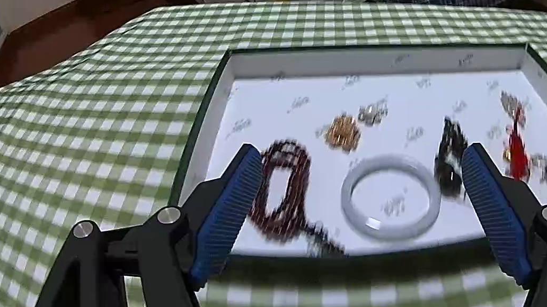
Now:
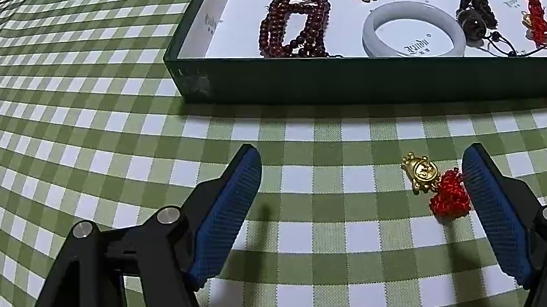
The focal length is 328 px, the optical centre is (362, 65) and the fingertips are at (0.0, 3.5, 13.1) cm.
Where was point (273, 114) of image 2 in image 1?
[263, 282]
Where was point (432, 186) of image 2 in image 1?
out of view
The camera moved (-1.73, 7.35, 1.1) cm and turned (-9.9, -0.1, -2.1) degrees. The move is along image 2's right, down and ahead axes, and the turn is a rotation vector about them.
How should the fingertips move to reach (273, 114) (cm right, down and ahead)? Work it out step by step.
Same point in image 1: (263, 282)
Lens distortion: too large to triangulate
Depth ≈ 17.1 cm
Right of the camera ≈ -4.8 cm
Down from the camera ≈ 2.6 cm
Offset = (right, down, depth) - fingertips = (-4.8, 2.6, 17.1) - (0.0, 3.5, 13.1) = (-4.8, -0.9, 4.0) cm
Between the fingers? no
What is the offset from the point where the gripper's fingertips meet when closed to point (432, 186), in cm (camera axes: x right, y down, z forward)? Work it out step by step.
Same point in image 1: out of view, so can't triangulate
Depth ≈ 14.5 cm
Right of the camera ≈ 3.3 cm
Down from the camera ≈ 5.7 cm
Offset = (right, down, depth) - fingertips = (3.3, 5.7, 14.5) - (0.0, 3.5, 13.1) = (3.3, 2.2, 1.4) cm
Between the fingers? no
